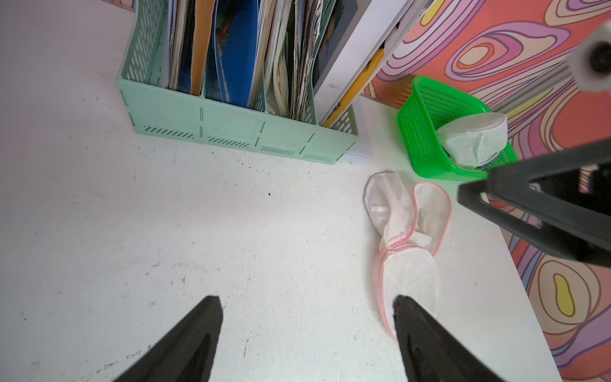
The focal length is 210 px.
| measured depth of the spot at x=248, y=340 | 263 mm |
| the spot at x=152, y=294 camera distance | 240 mm |
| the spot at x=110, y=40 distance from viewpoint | 329 mm |
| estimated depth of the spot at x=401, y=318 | 88 mm |
